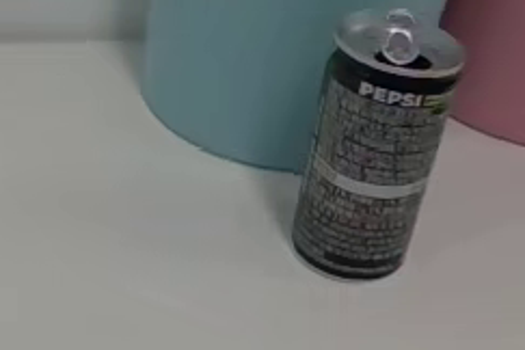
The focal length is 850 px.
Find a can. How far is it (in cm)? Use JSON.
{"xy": [383, 109], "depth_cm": 31.7}
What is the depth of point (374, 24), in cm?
33.4
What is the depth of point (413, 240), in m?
0.394
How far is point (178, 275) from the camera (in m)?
0.344
